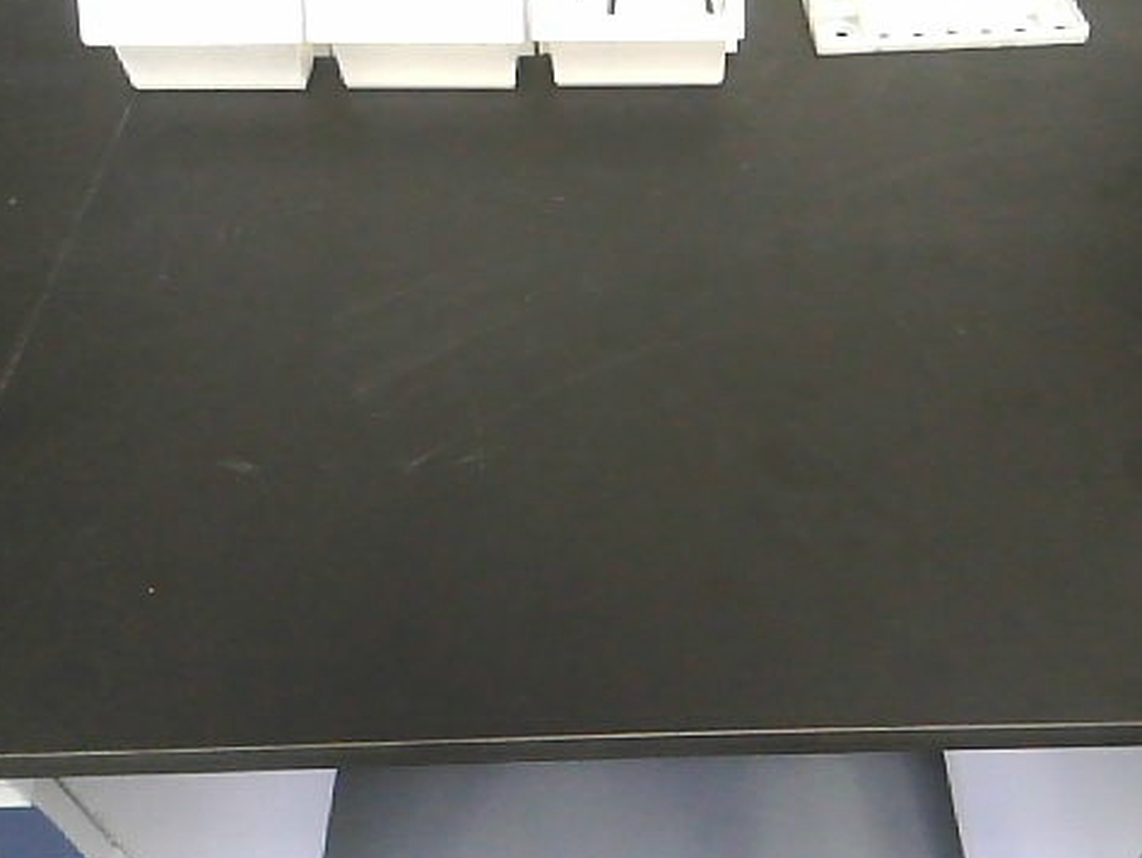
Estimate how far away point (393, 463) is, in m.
0.670
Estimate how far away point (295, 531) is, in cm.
63.8
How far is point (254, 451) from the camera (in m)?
0.677
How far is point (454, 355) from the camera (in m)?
0.727
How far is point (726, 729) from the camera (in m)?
0.566
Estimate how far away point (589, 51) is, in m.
0.879
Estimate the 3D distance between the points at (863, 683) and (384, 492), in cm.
28.1
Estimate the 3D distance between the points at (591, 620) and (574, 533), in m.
0.058
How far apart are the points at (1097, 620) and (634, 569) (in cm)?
24.2
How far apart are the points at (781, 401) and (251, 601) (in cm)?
31.4
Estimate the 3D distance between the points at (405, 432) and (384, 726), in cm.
18.5
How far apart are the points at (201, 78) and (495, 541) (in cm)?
50.0
